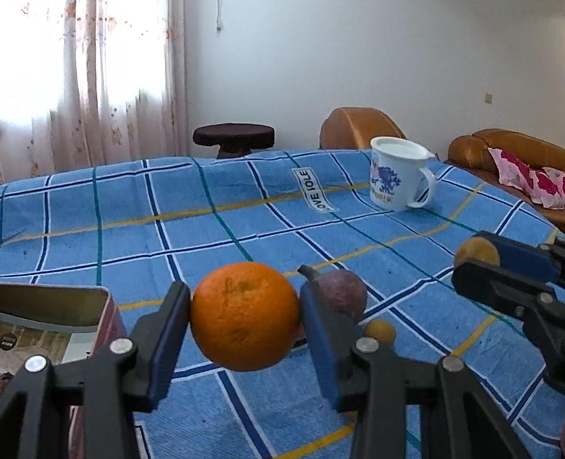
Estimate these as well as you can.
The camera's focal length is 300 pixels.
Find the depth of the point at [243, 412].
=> Approximately 156mm.
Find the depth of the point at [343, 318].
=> Approximately 96mm.
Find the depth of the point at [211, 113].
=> Approximately 2405mm.
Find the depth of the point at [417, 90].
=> Approximately 2226mm.
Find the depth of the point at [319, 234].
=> Approximately 364mm.
